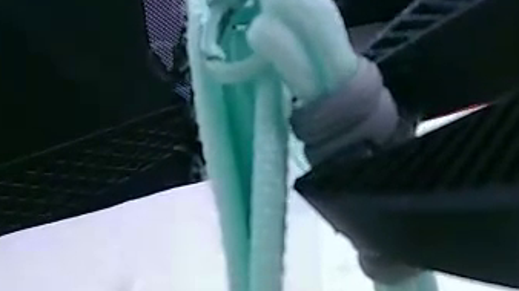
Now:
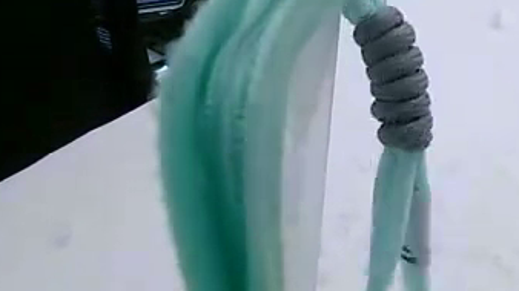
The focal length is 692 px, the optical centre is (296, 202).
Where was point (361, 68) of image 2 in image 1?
hidden
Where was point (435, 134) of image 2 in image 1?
out of view
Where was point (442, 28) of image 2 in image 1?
out of view
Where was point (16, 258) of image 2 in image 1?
out of view
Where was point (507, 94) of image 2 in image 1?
out of view
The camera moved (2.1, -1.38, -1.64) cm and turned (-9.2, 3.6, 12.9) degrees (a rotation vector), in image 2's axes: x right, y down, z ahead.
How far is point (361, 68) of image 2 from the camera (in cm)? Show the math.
Same point in image 1: hidden, so can't triangulate
Depth ≈ 51.1 cm
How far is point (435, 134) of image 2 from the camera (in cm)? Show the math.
Same point in image 1: out of view, so can't triangulate
Depth ≈ 43.5 cm
